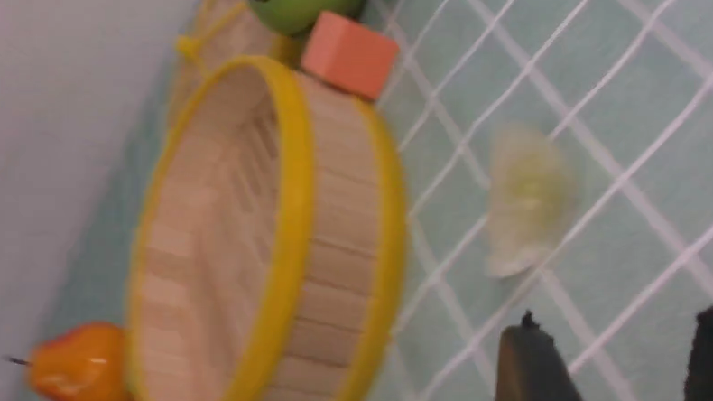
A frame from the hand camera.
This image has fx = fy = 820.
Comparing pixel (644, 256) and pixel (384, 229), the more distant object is pixel (384, 229).
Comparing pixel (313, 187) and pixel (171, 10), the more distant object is pixel (171, 10).
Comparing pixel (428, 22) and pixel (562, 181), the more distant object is pixel (428, 22).
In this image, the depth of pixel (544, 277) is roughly 319 millimeters.
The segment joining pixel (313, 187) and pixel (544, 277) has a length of 115 millimeters.
